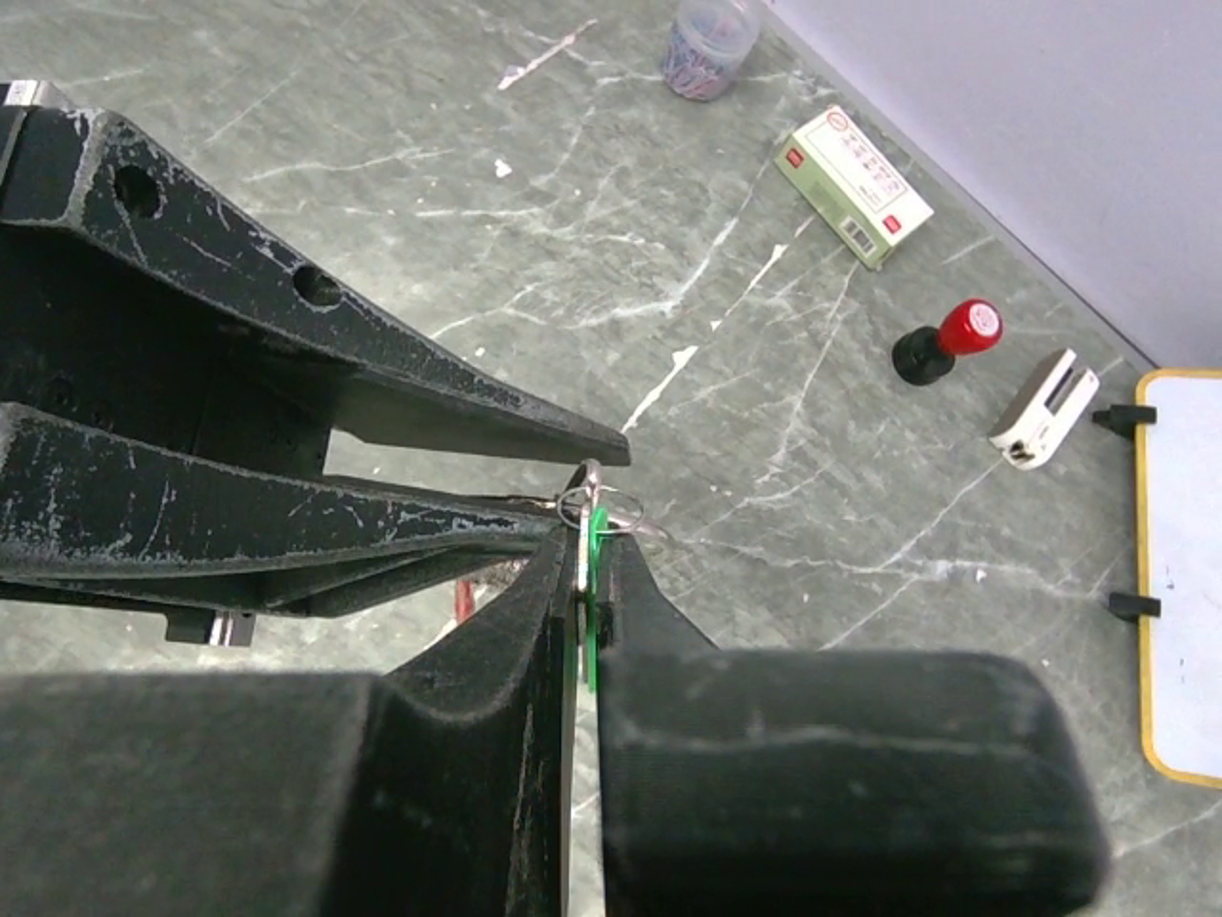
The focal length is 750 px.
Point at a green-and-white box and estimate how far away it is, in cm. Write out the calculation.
Position in the image: (860, 191)
Opposite edges: (799, 128), (901, 239)
Size in pixels = √((901 − 799)² + (239 − 128)²) = 151 px
Actual size ≈ 11.0 cm
Distance = focal length × actual size / size in pixels = 750 × 11.0 / 151 = 54.6 cm
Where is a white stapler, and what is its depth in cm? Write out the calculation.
Position in the image: (1045, 409)
Opposite edges: (1019, 391), (1070, 428)
Size in pixels = √((1070 − 1019)² + (428 − 391)²) = 63 px
Actual size ≈ 4.4 cm
Distance = focal length × actual size / size in pixels = 750 × 4.4 / 63 = 52.4 cm
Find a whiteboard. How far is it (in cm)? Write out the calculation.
Position in the image: (1177, 447)
Opposite edges: (1179, 371), (1179, 778)
Size in pixels = 778 − 371 = 407 px
Actual size ≈ 29.5 cm
Distance = focal length × actual size / size in pixels = 750 × 29.5 / 407 = 54.4 cm
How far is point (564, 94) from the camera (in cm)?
54.0
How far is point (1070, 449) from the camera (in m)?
0.58
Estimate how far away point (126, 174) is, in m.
0.11
